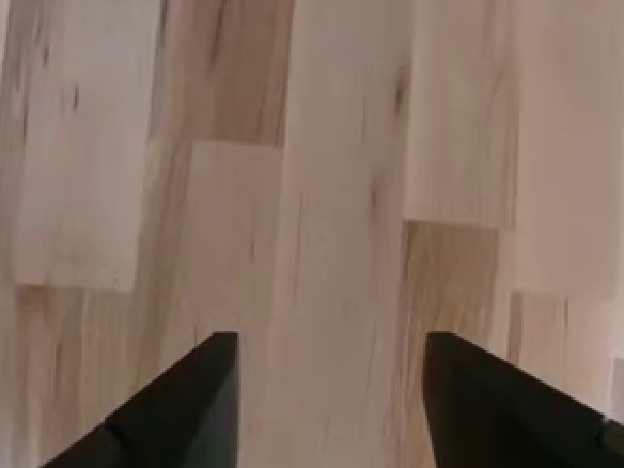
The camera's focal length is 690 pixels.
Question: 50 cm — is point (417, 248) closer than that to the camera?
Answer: Yes.

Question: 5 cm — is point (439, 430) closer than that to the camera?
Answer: No.

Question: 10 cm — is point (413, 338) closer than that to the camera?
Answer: No.

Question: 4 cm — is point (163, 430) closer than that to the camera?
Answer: No.

